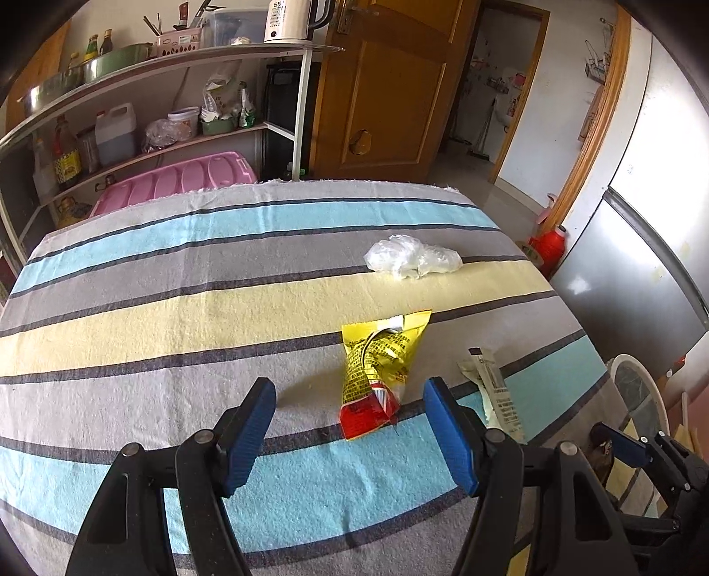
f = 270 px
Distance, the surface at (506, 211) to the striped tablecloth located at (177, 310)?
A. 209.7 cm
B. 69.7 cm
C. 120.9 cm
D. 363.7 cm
A
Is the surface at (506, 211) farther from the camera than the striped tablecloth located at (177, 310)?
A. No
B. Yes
B
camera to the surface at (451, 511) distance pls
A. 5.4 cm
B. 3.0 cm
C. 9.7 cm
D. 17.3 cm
C
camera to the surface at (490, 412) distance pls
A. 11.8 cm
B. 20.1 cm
A
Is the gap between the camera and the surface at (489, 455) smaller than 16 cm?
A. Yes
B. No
A
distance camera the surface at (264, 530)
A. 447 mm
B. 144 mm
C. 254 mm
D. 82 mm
D
